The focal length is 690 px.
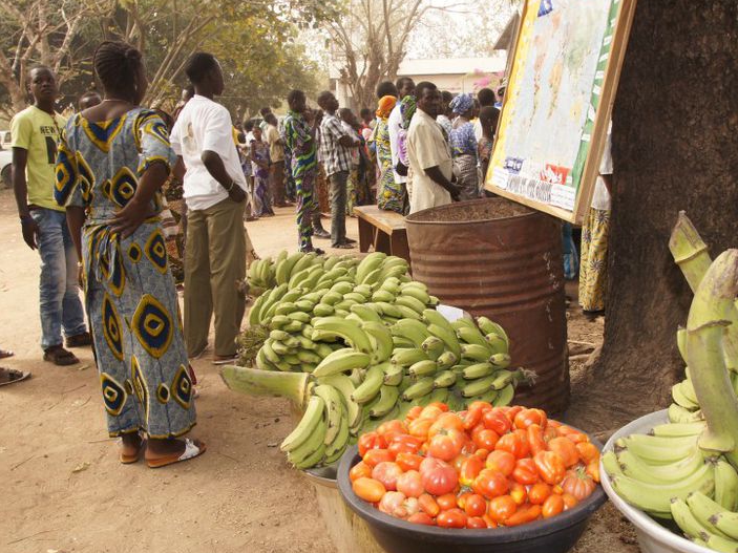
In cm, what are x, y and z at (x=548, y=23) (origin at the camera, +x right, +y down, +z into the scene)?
(91, -128, 350)

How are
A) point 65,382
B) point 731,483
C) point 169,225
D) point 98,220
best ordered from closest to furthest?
point 731,483 < point 98,220 < point 65,382 < point 169,225

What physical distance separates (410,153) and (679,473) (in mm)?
5185

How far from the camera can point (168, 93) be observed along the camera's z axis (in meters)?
17.8

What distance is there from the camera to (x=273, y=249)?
10925mm

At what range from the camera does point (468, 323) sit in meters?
2.67

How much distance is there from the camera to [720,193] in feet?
10.0

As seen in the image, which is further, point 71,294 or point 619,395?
point 71,294

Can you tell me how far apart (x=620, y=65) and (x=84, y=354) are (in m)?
5.52

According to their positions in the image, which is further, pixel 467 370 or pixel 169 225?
pixel 169 225

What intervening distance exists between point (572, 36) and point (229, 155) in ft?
9.72

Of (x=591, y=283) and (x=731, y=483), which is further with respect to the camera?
(x=591, y=283)

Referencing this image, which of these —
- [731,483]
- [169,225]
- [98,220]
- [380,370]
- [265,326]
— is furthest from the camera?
[169,225]

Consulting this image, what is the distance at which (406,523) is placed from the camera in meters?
1.61

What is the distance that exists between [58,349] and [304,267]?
3.54m

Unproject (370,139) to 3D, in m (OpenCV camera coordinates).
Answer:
(0.03, -2.74, 13.83)

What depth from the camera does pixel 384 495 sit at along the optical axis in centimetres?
173

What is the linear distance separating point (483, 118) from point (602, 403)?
18.0ft

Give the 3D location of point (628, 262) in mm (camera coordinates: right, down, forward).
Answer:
(1328, -70, 3472)

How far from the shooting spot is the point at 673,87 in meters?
3.13

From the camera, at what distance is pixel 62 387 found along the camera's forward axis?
570cm

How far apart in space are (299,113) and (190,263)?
14.9 feet

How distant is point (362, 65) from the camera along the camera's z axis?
88.4 ft
